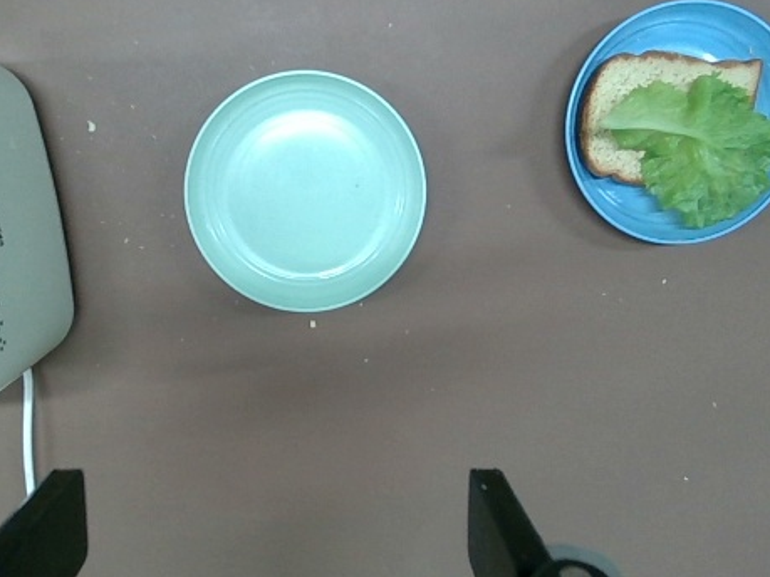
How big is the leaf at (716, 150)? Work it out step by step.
Actual span: about 12.7 cm
Edges: (655, 82), (758, 197)
Span in the image = sqrt((758 - 655)^2 + (197 - 82)^2) = 154 px
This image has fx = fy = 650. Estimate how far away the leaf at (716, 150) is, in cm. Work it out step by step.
Depth = focal length * actual span / span in the image = 650 * 12.7 / 154 = 53.6 cm
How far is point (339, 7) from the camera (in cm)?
53.5
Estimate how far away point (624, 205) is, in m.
0.550
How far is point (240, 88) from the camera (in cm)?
54.4
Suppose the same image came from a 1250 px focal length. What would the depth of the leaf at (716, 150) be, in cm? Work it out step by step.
Depth = focal length * actual span / span in the image = 1250 * 12.7 / 154 = 103.1 cm
